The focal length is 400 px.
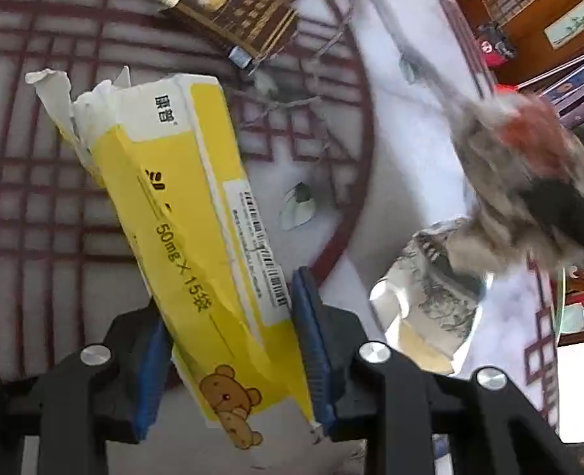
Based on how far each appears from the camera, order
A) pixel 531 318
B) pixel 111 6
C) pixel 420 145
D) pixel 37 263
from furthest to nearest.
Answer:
pixel 531 318 → pixel 420 145 → pixel 111 6 → pixel 37 263

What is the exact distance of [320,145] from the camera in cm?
24.7

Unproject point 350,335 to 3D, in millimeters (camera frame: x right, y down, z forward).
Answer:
(14, 24, 94)

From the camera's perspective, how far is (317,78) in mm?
262

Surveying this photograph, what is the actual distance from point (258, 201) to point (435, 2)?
384mm

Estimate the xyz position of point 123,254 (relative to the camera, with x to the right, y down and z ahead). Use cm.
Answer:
(-7.7, 1.0, 17.2)

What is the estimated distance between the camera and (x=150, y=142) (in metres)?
0.099

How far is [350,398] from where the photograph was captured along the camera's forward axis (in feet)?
0.250

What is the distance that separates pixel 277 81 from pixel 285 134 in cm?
3.9

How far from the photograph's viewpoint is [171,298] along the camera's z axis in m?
0.094

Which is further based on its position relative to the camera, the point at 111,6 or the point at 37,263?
the point at 111,6

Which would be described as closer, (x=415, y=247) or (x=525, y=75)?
(x=415, y=247)

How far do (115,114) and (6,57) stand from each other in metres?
0.137

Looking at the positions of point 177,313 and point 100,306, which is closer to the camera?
point 177,313

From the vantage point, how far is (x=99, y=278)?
6.47 inches

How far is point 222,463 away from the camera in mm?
172

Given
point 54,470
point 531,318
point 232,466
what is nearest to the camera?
point 54,470

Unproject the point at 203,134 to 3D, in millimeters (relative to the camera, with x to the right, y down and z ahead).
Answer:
(-26, -30, 112)

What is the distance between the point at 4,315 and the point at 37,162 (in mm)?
75

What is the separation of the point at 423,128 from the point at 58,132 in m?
0.270

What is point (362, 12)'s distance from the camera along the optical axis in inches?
12.49

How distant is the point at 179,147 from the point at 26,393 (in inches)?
3.01

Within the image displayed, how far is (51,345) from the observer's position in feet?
0.480
